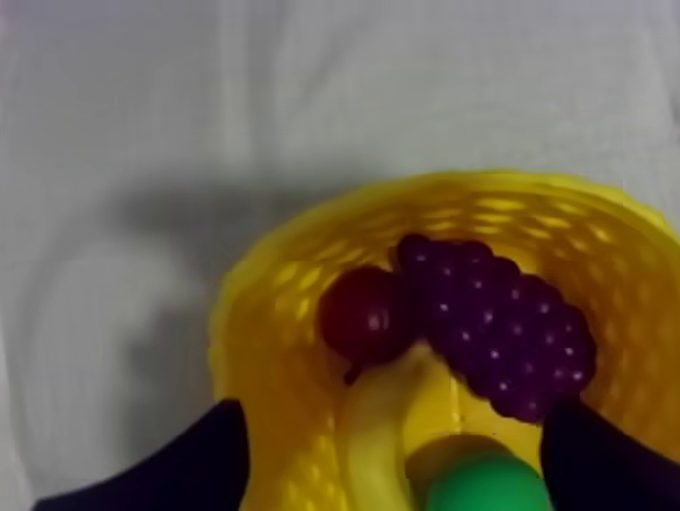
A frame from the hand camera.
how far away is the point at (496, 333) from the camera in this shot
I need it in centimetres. 24.2
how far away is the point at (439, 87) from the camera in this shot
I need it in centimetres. 29.5
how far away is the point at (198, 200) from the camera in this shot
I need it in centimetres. 32.8
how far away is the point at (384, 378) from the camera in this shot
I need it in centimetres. 27.7
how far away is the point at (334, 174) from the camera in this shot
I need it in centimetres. 31.0
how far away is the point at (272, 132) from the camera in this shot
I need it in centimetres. 31.7
